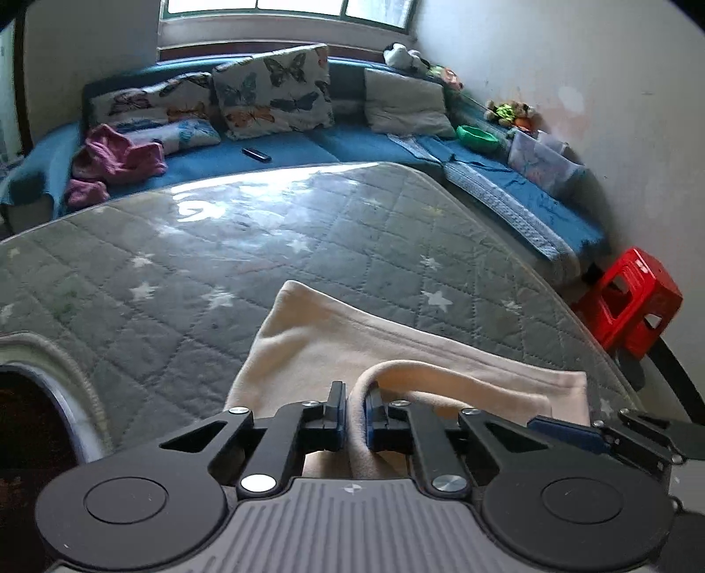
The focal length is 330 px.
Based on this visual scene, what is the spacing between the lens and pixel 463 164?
1489 mm

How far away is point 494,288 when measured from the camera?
1.108 ft

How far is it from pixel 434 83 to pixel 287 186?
2.021 metres

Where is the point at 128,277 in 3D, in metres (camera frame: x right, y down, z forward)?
(-0.210, -0.033, 0.253)

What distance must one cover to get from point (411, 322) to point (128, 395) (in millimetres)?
235

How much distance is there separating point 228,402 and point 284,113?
5.438 ft

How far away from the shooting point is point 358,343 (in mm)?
235

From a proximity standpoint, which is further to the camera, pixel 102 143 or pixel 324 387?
pixel 102 143

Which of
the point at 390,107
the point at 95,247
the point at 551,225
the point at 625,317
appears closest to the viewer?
the point at 95,247

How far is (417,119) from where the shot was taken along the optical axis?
172.4cm

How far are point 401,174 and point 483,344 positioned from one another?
326 mm

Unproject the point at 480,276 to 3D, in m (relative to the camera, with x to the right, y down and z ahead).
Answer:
(0.143, -0.040, 0.347)

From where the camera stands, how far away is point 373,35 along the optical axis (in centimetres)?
197.6

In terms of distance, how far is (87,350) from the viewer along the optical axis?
19.7cm

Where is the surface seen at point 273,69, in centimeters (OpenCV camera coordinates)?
(-39.9, -121.9, 127.7)

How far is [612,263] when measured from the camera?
1.467m

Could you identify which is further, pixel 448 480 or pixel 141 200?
pixel 141 200

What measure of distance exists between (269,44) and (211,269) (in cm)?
211.9

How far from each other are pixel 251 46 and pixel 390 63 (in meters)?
0.916

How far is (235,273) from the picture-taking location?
28.1 centimetres

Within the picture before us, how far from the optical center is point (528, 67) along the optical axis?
146.6cm

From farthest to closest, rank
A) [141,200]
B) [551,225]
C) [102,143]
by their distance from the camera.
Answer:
[551,225] → [102,143] → [141,200]
